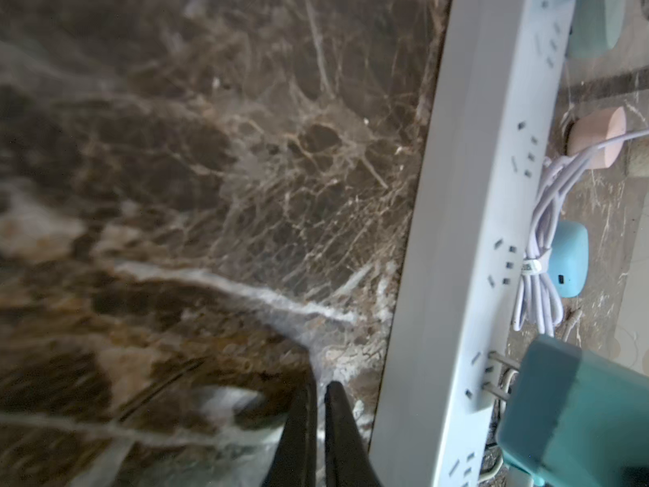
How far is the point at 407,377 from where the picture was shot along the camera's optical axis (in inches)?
4.36

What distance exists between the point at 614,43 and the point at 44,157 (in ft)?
0.99

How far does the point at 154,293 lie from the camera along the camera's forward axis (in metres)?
0.07

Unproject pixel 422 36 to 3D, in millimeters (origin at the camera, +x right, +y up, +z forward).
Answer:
(39, 78, 110)

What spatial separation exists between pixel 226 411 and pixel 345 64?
0.11 meters

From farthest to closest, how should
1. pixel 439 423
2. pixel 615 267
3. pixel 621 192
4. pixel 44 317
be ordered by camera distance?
1. pixel 615 267
2. pixel 621 192
3. pixel 439 423
4. pixel 44 317

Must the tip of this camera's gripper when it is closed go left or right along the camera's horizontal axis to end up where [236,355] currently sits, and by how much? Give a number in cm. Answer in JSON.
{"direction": "left", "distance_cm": 2.4}

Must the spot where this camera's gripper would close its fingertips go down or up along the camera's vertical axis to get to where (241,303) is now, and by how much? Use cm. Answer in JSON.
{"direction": "up", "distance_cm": 3.4}

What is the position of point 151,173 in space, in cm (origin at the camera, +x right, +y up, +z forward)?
(-4.0, 1.5, 6.3)

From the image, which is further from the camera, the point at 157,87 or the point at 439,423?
the point at 439,423

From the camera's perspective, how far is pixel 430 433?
101 mm

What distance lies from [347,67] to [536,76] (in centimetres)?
7.1

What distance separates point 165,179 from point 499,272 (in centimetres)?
11.5

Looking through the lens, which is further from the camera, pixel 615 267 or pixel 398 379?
pixel 615 267

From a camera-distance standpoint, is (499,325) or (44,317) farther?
(499,325)

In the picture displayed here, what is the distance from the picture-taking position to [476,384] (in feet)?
0.35

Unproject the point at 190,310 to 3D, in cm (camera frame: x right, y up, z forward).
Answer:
(-3.6, -1.7, 7.2)

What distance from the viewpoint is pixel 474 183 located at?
0.10 meters

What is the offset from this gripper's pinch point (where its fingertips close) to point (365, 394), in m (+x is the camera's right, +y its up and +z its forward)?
(0.019, -0.011, 0.023)

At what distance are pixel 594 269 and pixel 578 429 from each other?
384 mm

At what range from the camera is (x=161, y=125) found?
6.2 cm

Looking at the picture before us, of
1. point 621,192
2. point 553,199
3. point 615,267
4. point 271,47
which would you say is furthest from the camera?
point 615,267

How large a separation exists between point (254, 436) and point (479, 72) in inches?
5.58

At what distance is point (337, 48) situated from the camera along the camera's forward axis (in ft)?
0.29

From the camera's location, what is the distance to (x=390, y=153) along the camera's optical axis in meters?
0.11

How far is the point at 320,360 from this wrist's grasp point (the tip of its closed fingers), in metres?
0.01

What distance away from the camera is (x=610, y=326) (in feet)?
1.62
